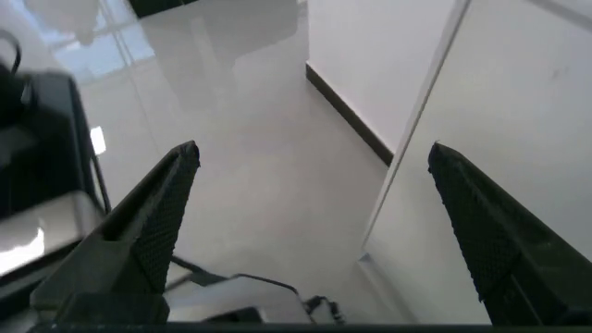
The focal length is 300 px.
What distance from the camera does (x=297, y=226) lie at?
0.917 meters

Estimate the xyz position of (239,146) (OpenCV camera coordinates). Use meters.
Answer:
(-0.203, -0.065, 1.116)

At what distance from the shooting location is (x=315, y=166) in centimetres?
103.8

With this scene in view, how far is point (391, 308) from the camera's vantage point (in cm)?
76.2

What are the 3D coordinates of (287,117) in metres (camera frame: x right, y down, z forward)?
(-0.027, -0.181, 1.180)

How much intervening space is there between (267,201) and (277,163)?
0.493 ft

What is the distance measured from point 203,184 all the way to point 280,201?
28.5 centimetres

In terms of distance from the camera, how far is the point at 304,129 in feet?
3.732

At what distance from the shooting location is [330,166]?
1036 millimetres

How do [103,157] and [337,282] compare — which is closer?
[337,282]

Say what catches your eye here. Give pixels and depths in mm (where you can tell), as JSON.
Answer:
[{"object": "pale glossy floor", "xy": [240, 139], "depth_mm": 1136}, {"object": "black baseboard", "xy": [349, 113]}]

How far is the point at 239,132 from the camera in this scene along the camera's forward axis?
3.788 ft

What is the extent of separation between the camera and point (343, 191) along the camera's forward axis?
38.35 inches

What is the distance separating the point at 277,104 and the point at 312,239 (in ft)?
1.912

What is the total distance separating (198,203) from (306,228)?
14.99 inches

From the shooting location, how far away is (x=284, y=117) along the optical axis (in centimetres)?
118.5
